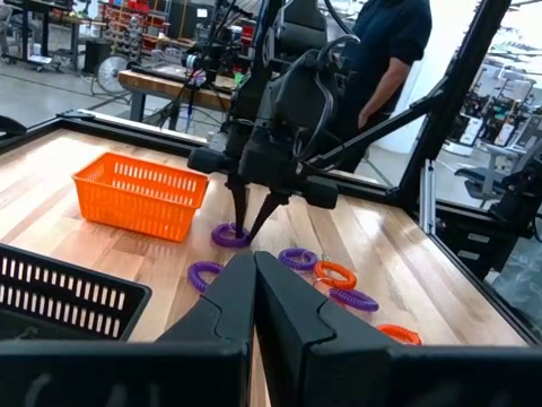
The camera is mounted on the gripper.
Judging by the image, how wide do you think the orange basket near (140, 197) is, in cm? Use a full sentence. Side to side, the width of the orange basket near (140, 197) is about 14.2 cm.
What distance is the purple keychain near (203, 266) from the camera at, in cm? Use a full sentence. The distance from the camera to the purple keychain near (203, 266) is 40.7 cm.
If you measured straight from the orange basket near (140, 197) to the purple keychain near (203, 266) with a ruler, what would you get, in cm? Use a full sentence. The estimated distance from the purple keychain near (203, 266) to the orange basket near (140, 197) is 10.7 cm.
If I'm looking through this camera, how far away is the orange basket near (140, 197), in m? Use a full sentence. In camera coordinates, the orange basket near (140, 197) has a depth of 0.419 m.
